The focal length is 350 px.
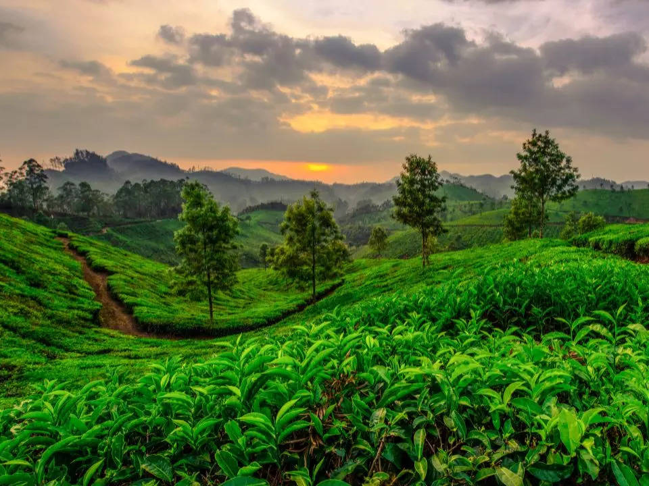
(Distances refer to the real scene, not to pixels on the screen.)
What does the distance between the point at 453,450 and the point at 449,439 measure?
9 centimetres

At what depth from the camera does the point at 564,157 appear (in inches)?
1619

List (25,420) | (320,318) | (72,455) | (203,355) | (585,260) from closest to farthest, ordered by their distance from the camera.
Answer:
(72,455) < (25,420) < (320,318) < (585,260) < (203,355)

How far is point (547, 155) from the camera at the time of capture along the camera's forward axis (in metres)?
41.5

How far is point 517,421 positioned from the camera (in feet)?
7.50

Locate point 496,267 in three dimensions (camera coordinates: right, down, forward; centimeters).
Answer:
(503, 72, 981)

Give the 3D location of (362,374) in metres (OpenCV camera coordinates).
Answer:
(0.31, 1.02, 2.73)

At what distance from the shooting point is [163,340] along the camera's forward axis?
26.8m

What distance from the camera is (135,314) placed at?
110ft

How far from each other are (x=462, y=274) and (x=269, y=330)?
13347 mm

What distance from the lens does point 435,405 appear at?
238 centimetres

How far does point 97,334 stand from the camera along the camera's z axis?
2685cm

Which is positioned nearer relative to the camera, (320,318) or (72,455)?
(72,455)

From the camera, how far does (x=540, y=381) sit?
2.41 meters

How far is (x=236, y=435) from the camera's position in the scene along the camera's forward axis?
86.7 inches

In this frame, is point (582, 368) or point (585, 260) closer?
point (582, 368)

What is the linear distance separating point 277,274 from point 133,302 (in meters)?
13.6

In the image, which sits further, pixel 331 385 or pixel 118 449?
pixel 331 385

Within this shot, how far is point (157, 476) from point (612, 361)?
3685 mm

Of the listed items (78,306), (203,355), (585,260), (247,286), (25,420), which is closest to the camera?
(25,420)

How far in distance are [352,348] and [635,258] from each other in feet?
68.0

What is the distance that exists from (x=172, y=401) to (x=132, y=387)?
2.58ft

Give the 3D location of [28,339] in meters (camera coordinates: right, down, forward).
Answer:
(-17.26, 5.71, 23.06)
